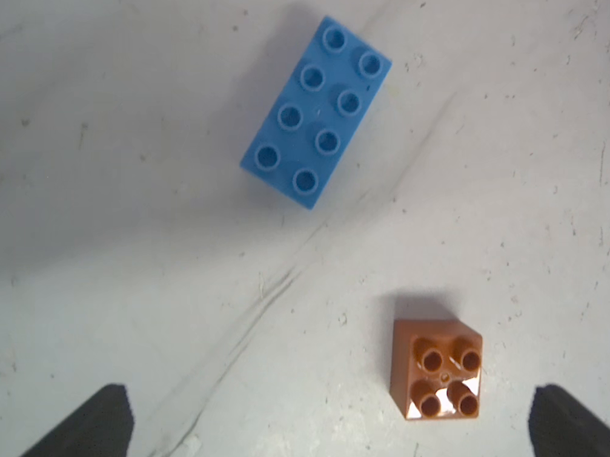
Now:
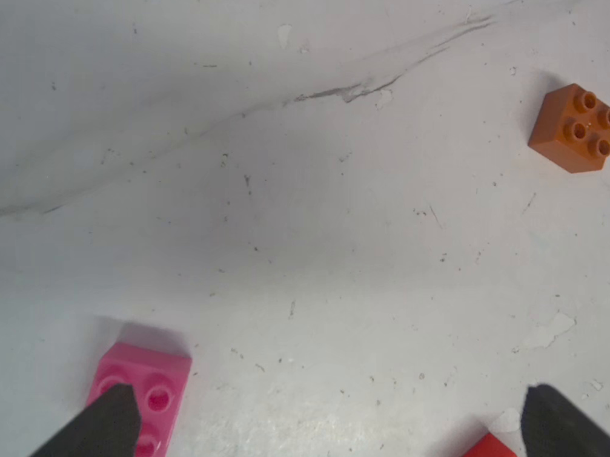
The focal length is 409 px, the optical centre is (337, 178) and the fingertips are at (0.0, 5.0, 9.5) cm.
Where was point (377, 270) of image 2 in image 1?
out of view
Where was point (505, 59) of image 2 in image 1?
[327, 310]
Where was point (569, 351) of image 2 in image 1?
out of view
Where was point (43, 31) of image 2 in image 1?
out of view
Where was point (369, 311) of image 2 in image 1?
out of view
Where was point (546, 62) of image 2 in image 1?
[382, 281]
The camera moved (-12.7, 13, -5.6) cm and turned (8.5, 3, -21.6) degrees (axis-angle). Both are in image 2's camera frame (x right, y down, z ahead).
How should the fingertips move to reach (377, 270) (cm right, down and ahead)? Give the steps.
Match in image 1: out of view, so can't triangulate
Depth ≈ 19.3 cm
Right of the camera ≈ 1.9 cm
Down from the camera ≈ 4.1 cm
From the fingertips = (right, down, depth) - fingertips = (1.9, 4.1, 19.3) - (0.0, 5.0, 9.5) = (1.9, -0.9, 9.8) cm
Between the fingers? no
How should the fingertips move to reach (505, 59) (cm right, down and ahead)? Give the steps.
Match in image 1: (327, 310)
Lens distortion: small
Corrected for the turn = (327, 310) rotated by (-8.5, -3, 21.6) degrees = (242, 362)
Shift in y = 362 - 59 = 303 px
Pixels from centre = 362 - 178 = 184 px
Depth = (focal length · move down - pixels from centre · move ahead) / shift = (409 · 13 - 184 · (-5.6)) / 303 = (5317 - (-1030.4)) / 303 = 6347.4 / 303 = 20.9 cm
Right of the camera ≈ 8.6 cm
Down from the camera ≈ -5.7 cm
From the fingertips = (right, down, depth) - fingertips = (8.6, -5.7, 20.9) - (0.0, 5.0, 9.5) = (8.6, -10.7, 11.4) cm
Between the fingers? no
